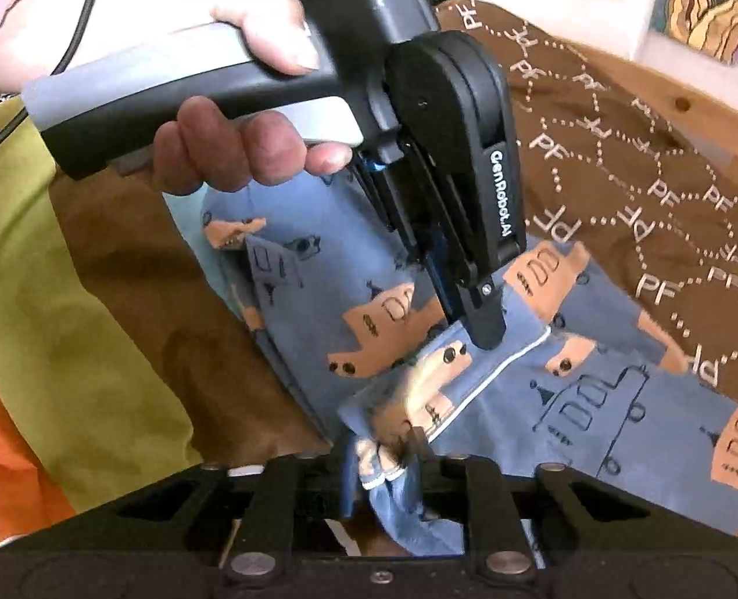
[request] Does pixel (105, 65) appear closer to the camera than pixel (318, 304) in this picture? Return a boolean.
[reply] True
[request] Judging from the image, how far is pixel (679, 328) from pixel (389, 65) in cm?
[reply] 25
[request] Any idea how far pixel (318, 304) is from pixel (105, 65) in cm?
[reply] 16
